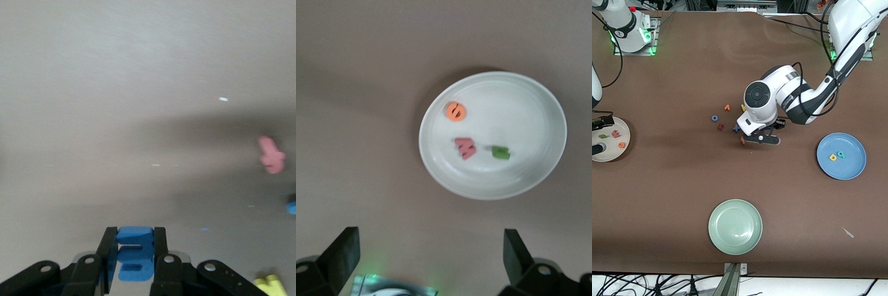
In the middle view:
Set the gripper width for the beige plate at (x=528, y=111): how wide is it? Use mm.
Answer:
It measures about 196 mm.
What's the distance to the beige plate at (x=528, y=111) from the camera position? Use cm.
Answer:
The depth is 32.7 cm.
